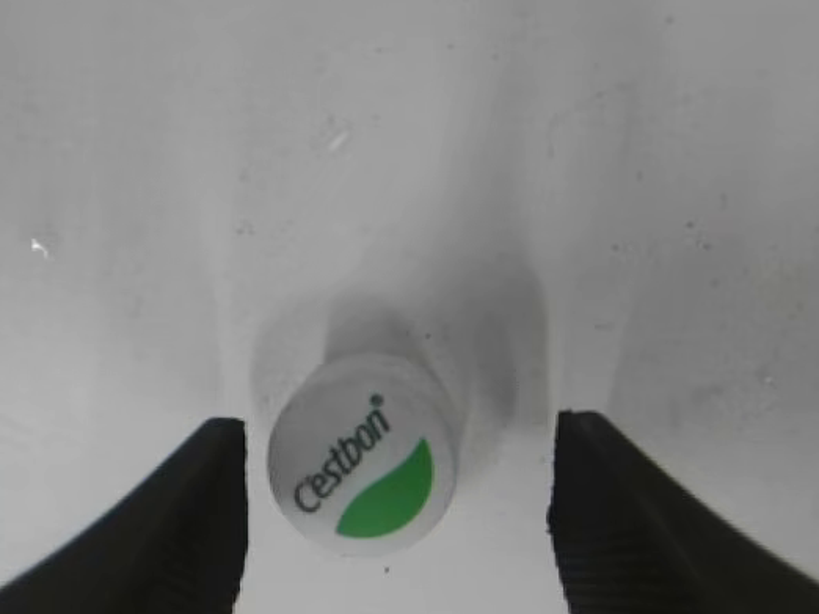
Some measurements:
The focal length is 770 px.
The cap is roughly 32 mm across.
